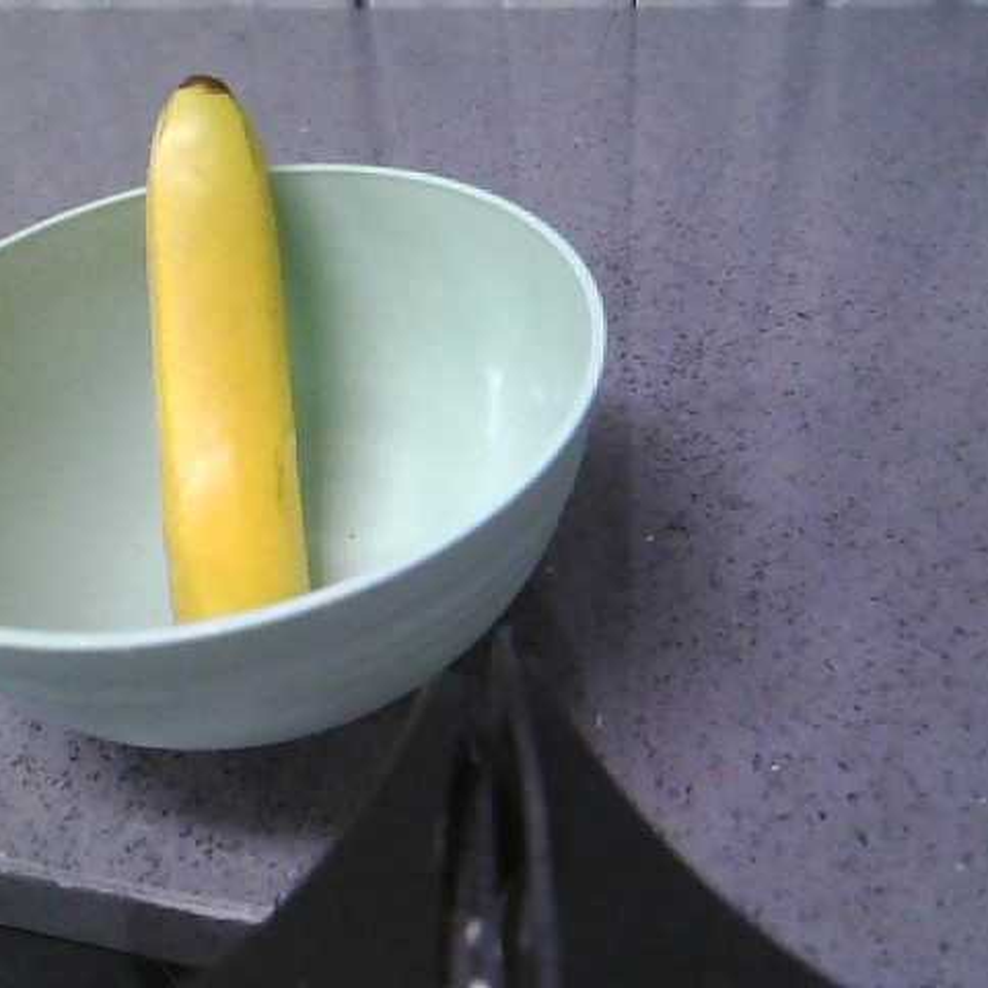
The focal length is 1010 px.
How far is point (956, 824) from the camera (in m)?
0.25
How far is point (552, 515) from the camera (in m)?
0.24
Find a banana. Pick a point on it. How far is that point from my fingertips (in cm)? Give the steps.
Where the fingertips would meet: at (494, 748), depth ≈ 11.7 cm
Banana: at (235, 540), depth ≈ 27.7 cm
Ahead = object depth - fingertip depth = 27.7 - 11.7 = 16.0 cm
Right of the fingertips ≈ -6.7 cm
Down from the fingertips ≈ -1.3 cm
Total distance = √(ahead² + right² + down²) = √(16.0² + (-6.7)² + (-1.3)²) = 17.4 cm
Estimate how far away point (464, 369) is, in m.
0.34
